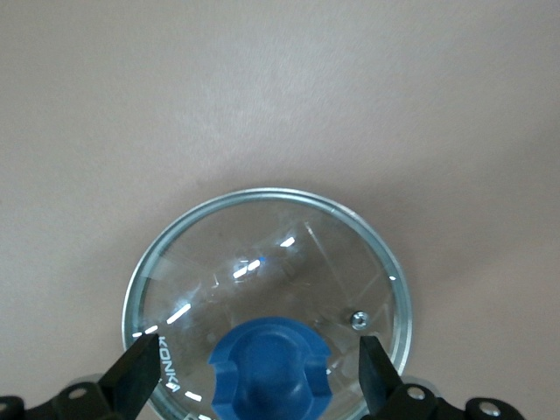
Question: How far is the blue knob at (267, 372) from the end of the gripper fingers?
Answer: roughly 14 mm

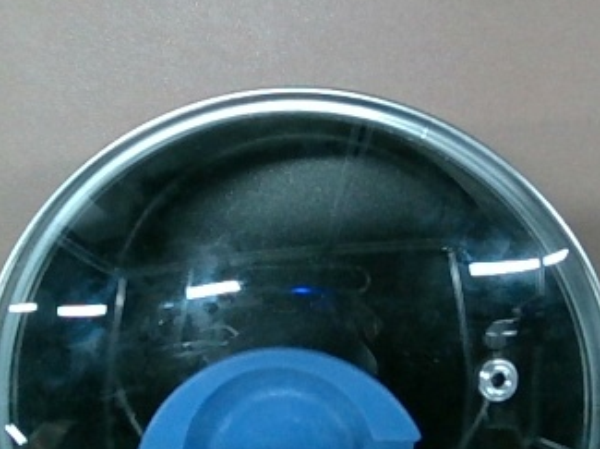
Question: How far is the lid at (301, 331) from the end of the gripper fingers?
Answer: roughly 45 mm

